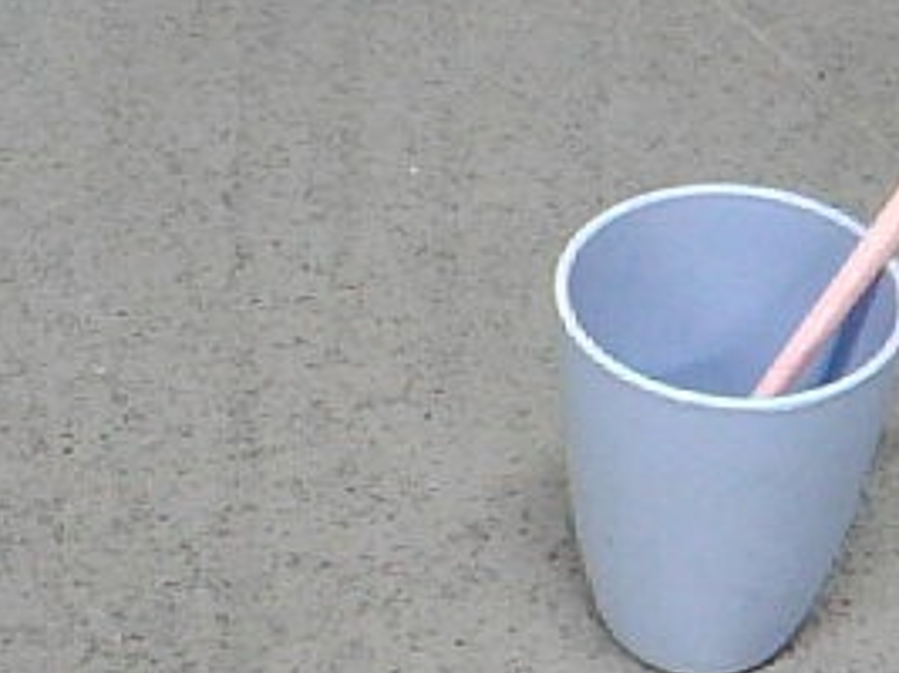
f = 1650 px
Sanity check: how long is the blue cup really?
It's 4.7in long.
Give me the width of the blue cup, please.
I'd say 2.7in.
